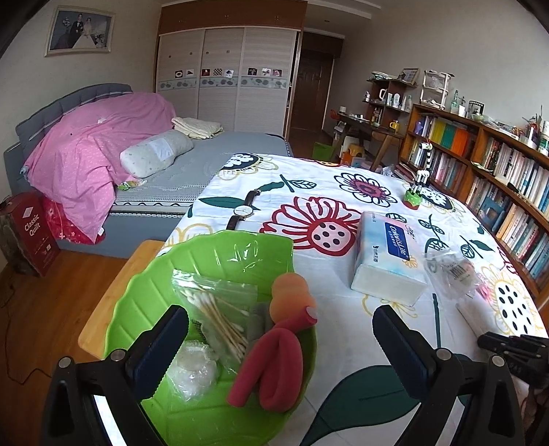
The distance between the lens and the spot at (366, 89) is 269 cm.
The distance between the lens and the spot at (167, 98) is 308 cm.
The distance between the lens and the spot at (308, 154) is 323 cm.
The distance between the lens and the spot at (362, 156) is 264 cm.
